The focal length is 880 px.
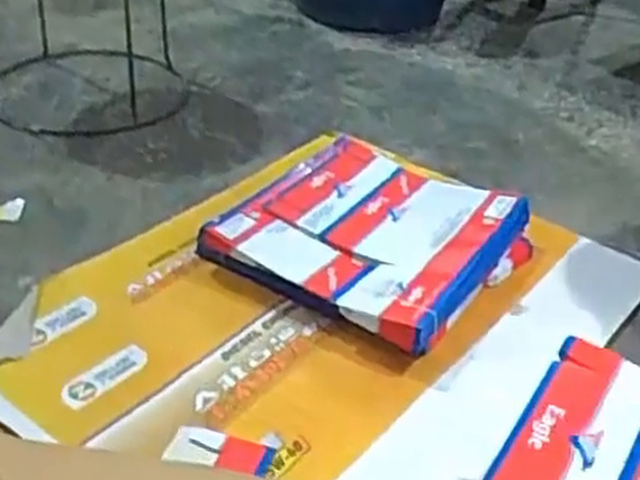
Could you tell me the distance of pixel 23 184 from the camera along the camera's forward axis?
125.6 centimetres

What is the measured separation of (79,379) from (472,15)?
128.4 cm

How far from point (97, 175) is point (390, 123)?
512 millimetres

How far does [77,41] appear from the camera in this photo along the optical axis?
1.676m

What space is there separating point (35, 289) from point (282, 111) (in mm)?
598

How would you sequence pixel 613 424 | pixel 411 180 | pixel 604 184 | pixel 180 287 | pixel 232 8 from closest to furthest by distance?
pixel 613 424 < pixel 180 287 < pixel 411 180 < pixel 604 184 < pixel 232 8

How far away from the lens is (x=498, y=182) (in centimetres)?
137.3

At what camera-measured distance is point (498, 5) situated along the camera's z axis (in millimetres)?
2001

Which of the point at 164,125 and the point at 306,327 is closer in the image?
the point at 306,327

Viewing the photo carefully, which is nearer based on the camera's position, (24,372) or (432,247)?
(24,372)

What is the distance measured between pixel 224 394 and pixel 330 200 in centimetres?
33.6

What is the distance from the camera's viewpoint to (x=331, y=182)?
47.75 inches

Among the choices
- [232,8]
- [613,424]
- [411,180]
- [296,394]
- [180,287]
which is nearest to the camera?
[613,424]

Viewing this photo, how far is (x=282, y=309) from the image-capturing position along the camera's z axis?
3.569 feet

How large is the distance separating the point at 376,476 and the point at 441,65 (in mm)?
978

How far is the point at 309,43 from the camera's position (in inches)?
68.56

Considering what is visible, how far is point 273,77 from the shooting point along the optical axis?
1628mm

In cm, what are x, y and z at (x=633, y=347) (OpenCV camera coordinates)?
(39.2, 13.5, 109.4)

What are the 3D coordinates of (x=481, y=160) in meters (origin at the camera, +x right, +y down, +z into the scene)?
(0.264, -0.130, 1.432)

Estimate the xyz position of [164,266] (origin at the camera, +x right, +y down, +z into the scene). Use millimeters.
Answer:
(-200, 35, 1145)

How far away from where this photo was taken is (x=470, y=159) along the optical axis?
4.688 ft

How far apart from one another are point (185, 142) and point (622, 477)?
2.938ft

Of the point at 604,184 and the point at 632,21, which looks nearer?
the point at 604,184
